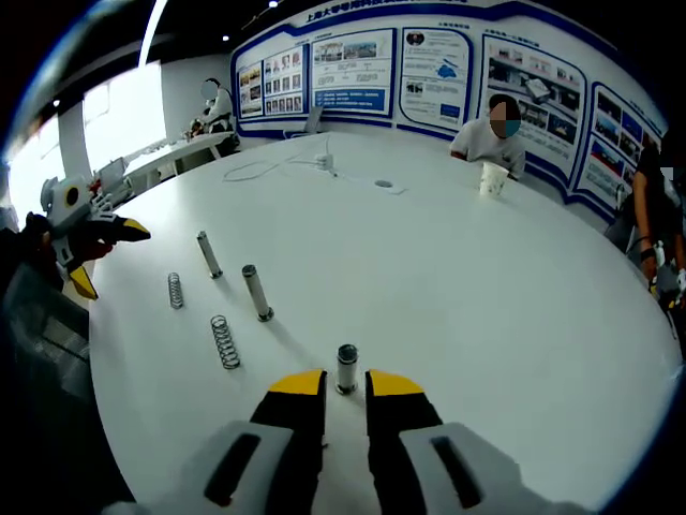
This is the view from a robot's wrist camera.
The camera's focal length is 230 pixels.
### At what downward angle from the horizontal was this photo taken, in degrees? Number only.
39

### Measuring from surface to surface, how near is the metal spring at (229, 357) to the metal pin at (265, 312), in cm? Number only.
3

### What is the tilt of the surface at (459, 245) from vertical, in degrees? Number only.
90

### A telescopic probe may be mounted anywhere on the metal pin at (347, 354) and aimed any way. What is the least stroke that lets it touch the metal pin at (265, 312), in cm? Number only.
9

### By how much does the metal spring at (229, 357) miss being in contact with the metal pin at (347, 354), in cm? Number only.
8

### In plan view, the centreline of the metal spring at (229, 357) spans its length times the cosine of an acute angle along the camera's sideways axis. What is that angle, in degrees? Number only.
57

